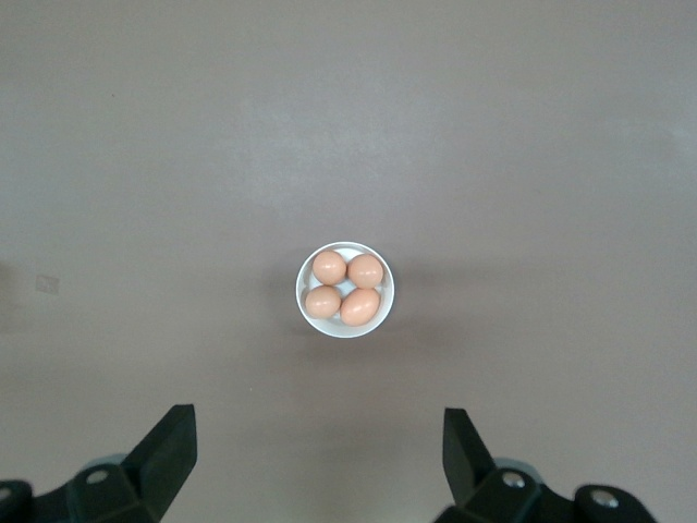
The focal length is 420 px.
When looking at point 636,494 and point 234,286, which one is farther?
point 636,494

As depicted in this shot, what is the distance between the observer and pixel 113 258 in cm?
54.8

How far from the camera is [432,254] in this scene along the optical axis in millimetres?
552

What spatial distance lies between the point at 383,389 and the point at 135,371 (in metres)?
0.339

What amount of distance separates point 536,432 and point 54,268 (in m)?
0.691

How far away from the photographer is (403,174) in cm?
53.7

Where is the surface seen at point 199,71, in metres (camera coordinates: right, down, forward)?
(-0.187, -0.237, 0.517)

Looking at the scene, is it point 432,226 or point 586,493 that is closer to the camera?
point 586,493

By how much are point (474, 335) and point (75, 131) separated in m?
0.578

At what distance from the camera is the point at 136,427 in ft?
1.908

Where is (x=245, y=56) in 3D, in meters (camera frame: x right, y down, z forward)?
(-0.130, -0.255, 0.515)

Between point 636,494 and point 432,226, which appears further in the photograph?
point 636,494

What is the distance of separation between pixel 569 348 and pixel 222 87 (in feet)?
1.863

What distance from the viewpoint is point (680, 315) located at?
0.567 metres

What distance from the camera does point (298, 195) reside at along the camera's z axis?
0.539m

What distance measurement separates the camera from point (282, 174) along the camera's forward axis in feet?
1.757

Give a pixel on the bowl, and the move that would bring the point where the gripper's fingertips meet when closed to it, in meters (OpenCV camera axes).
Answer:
(345, 290), offset (0.004, -0.026, 0.369)

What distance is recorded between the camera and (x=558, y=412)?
0.585 meters
